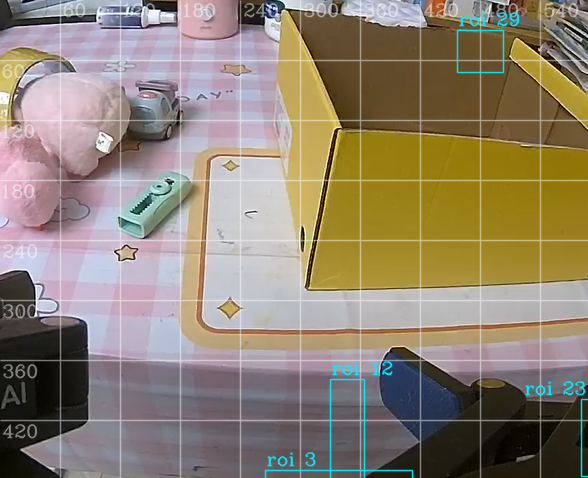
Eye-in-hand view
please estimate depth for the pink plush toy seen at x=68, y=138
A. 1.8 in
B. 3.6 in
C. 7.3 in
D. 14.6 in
D
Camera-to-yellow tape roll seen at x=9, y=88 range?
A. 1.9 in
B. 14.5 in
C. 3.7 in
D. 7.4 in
B
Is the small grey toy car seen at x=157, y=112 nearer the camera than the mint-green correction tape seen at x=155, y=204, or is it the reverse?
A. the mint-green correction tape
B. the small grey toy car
A
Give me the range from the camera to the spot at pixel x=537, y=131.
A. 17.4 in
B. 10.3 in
A
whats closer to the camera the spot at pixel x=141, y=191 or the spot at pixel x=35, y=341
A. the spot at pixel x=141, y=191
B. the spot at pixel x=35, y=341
B
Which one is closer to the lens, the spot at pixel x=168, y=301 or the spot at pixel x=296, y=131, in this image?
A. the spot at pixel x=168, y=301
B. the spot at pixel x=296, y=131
A
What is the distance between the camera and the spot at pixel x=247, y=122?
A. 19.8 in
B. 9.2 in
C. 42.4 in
A
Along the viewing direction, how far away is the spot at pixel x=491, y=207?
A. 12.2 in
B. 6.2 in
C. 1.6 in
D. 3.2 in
A
